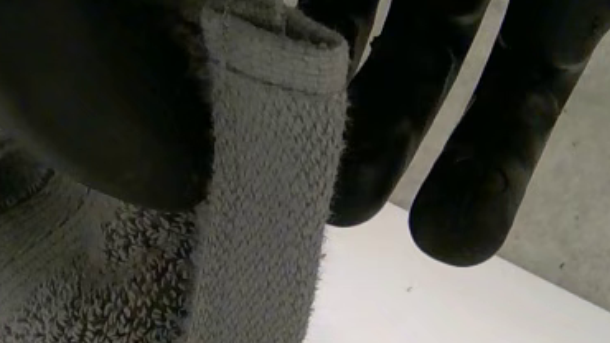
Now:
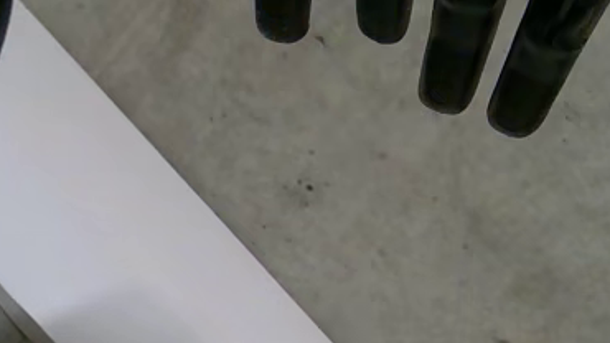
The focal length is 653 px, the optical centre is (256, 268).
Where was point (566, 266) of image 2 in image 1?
out of view
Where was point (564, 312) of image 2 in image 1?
out of view
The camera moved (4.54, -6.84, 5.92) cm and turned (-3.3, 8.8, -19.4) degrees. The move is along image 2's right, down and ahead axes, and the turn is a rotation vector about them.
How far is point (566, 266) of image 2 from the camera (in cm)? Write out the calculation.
Match in image 1: out of view, so can't triangulate
Estimated depth ≈ 49.8 cm
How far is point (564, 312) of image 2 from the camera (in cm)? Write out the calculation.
Match in image 1: out of view, so can't triangulate
Estimated depth ≈ 50.6 cm
